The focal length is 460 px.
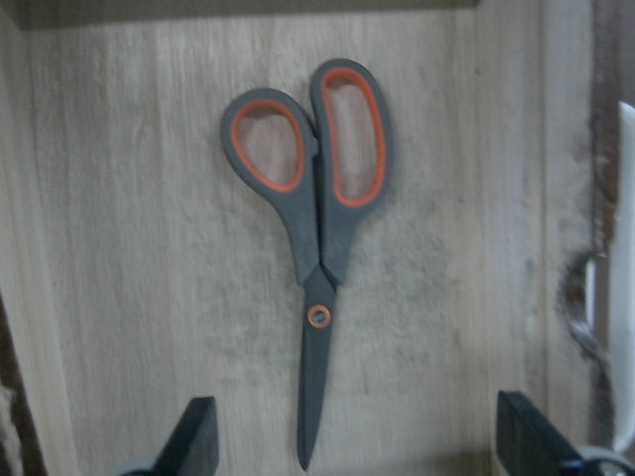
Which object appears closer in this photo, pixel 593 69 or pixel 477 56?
pixel 593 69

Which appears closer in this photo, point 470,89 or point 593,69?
point 593,69

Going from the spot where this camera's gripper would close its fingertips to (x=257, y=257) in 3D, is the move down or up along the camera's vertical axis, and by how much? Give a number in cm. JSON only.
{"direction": "up", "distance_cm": 4.9}

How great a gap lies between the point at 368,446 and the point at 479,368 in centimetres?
6.9

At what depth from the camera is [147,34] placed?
20.7 centimetres

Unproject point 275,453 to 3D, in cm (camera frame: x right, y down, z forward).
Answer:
(-2.2, 10.7, 22.9)

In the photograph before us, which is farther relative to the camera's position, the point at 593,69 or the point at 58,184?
the point at 58,184

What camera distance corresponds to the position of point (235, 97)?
0.692 feet

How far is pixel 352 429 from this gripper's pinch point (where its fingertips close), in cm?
8.1

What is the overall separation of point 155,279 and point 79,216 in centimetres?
4.5

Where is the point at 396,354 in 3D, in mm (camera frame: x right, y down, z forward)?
(39, 58, 231)

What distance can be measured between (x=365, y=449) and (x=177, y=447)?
0.466 ft

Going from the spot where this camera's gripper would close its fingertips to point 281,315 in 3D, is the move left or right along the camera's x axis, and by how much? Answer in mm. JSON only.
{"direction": "left", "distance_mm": 31}

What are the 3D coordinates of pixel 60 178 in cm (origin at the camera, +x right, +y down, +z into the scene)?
(-11.9, -2.8, 21.2)

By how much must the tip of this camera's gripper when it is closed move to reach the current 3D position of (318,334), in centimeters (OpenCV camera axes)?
(-1.2, -1.2, 6.1)

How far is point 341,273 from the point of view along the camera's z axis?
0.22m

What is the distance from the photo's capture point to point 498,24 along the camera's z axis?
0.21m

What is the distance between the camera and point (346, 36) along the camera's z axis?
0.21 meters

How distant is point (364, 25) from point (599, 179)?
12.4 cm

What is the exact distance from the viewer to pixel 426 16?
0.687ft

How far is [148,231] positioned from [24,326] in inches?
2.72

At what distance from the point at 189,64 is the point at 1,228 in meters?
0.11

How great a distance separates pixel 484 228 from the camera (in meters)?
0.23

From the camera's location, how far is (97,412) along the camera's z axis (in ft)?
0.72

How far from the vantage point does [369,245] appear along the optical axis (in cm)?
22.4
